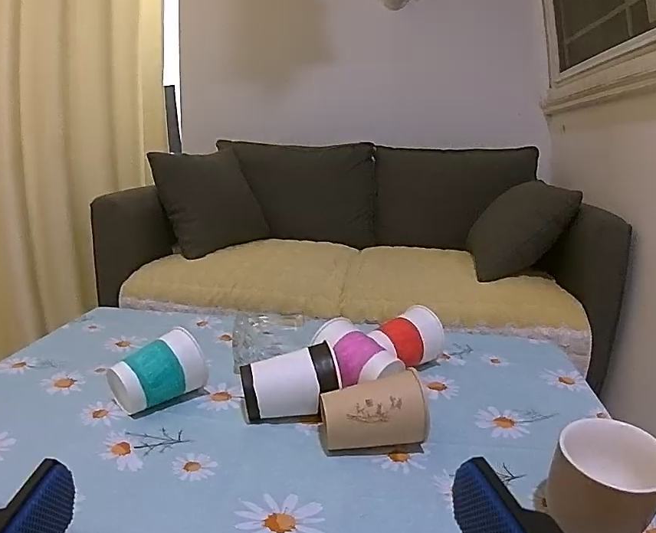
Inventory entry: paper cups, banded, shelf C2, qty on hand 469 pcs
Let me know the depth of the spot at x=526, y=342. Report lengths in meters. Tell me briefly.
Looks like 0.7 m.

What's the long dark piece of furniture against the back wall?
A sofa

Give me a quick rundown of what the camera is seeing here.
Several paper cups, most with colored bands, lie on their sides on a table with a light blue daisy-print cloth, next to a clear transparent item, and a tan cup stands upright at the right. Behind the table is a dark sofa with yellowish seat covers, with a yellow curtain to the left. Two dark blue gripper tips show at the bottom edge.

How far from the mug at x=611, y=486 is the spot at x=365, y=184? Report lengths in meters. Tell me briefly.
The distance is about 1.3 m.

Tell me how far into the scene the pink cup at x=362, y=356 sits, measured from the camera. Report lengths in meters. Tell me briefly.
Its depth is about 0.5 m.

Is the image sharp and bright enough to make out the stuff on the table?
Yes, the indoor lighting is adequate and the tabletop items are clear enough to make out, though the image is a little soft.

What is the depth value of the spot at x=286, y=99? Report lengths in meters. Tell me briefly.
1.7 m.

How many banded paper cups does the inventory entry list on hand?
The entry lists 469 pcs on hand.

